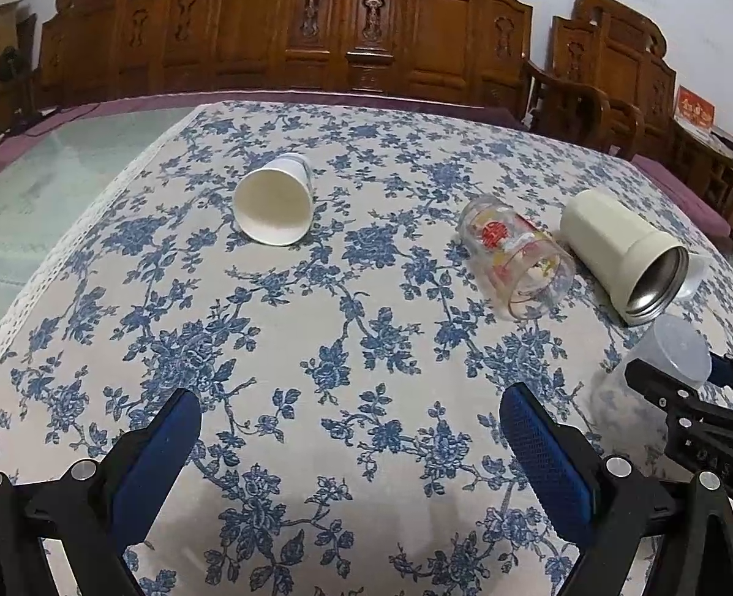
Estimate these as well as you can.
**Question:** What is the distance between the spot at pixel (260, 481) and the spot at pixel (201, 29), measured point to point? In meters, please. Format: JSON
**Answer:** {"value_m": 1.490}

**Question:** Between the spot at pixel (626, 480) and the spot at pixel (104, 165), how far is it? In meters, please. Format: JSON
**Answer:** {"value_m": 0.621}

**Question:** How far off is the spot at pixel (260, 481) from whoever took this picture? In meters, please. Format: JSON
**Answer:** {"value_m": 0.177}

